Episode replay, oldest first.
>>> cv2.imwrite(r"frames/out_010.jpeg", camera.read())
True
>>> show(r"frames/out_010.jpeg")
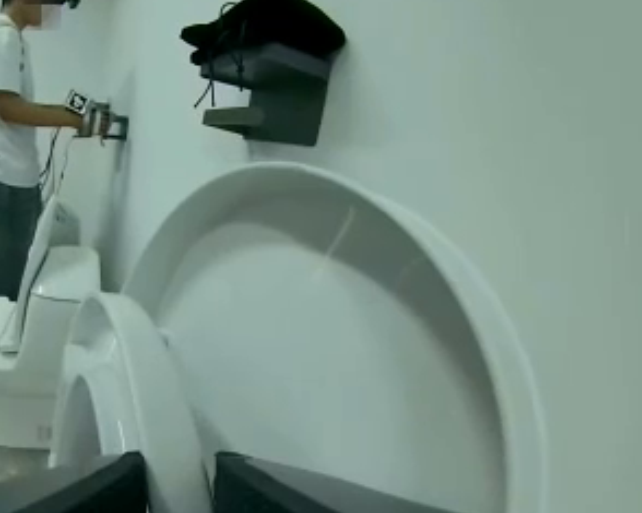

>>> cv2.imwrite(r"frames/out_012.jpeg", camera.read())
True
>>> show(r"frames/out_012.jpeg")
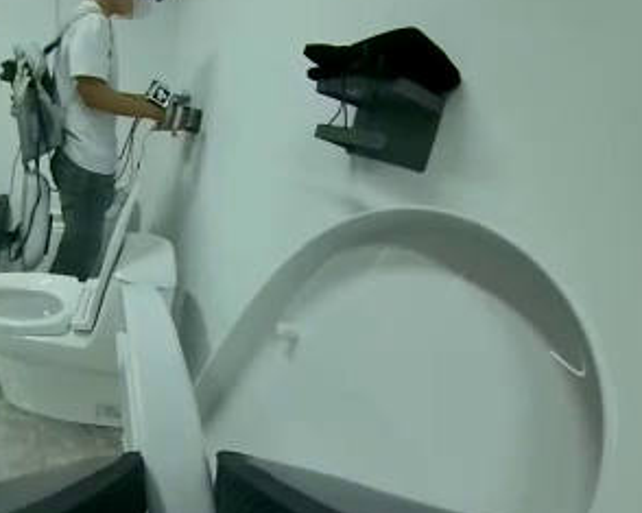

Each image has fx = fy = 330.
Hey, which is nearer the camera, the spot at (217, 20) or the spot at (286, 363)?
The spot at (286, 363), I think.
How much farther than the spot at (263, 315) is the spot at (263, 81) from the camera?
Looks like 515 mm.
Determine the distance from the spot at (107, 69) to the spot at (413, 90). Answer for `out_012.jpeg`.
Close to 1033 mm.
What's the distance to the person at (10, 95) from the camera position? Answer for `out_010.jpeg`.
The depth is 687 mm.
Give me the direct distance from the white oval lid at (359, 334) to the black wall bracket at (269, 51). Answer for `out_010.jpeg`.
They're about 316 mm apart.
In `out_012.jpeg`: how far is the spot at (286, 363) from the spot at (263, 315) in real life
Somewhere around 59 mm.
